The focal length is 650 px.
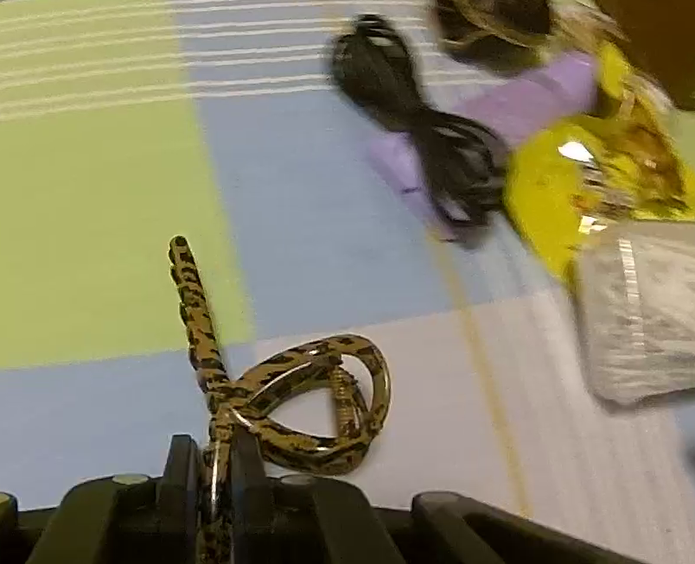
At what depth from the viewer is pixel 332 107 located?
239 millimetres

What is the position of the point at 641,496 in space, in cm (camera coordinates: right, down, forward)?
(10.5, 7.1, 19.8)

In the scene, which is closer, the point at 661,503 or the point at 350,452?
the point at 350,452

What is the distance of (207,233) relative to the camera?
20.1 centimetres

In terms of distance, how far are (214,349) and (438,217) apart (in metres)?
0.093

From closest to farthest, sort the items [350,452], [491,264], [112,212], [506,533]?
1. [506,533]
2. [350,452]
3. [112,212]
4. [491,264]

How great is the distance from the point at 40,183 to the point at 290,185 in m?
0.085

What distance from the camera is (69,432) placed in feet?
0.531

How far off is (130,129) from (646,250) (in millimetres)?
179

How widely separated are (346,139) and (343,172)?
16 millimetres

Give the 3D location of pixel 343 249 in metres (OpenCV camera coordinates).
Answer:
(-0.001, -0.011, 0.211)

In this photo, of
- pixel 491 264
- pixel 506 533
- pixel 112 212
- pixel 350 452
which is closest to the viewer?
pixel 506 533

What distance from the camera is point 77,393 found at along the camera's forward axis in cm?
16.7

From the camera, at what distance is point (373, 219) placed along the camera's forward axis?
0.719 feet

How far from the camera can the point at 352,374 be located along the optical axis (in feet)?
0.626

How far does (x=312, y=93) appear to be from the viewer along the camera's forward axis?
241 millimetres

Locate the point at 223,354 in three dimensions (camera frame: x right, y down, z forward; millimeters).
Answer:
(-36, 21, 184)

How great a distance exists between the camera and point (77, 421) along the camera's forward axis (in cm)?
16.4

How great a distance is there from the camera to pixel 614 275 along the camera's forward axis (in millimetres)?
198

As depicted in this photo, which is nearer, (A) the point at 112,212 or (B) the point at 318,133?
(A) the point at 112,212

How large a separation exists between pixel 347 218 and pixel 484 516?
0.140 metres

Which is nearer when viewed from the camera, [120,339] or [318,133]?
[120,339]

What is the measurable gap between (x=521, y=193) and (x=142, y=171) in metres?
0.134
